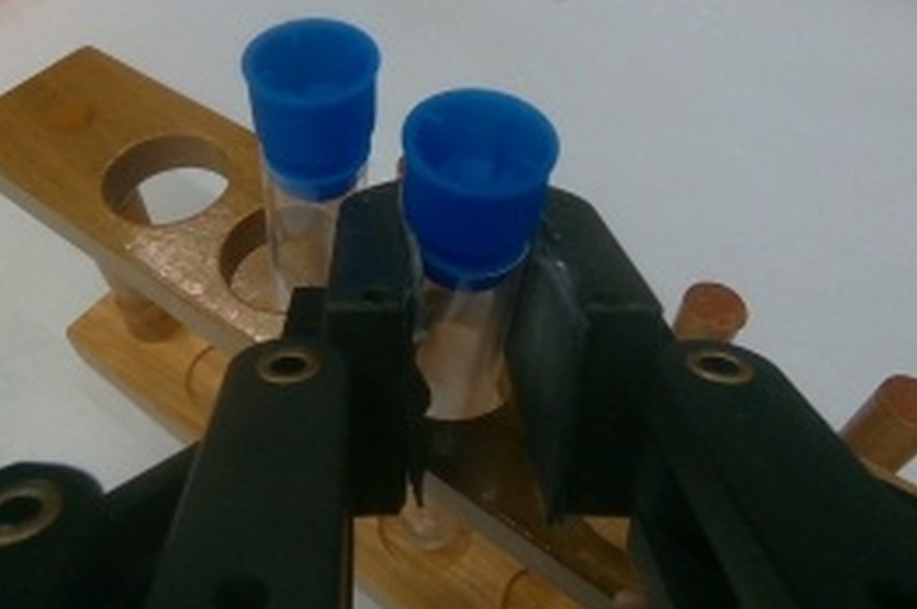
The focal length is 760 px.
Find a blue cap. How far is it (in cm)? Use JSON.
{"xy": [309, 61], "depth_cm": 7.9}
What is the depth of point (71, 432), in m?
0.194
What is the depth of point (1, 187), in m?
0.141
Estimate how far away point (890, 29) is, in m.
0.297
